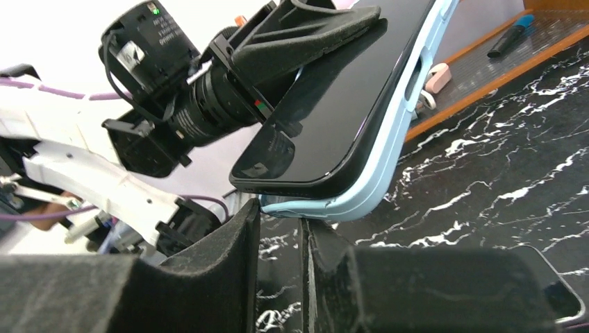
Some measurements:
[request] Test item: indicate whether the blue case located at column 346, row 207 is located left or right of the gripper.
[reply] Right, no doubt.
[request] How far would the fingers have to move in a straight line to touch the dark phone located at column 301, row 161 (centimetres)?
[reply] It measures 5.7 centimetres.
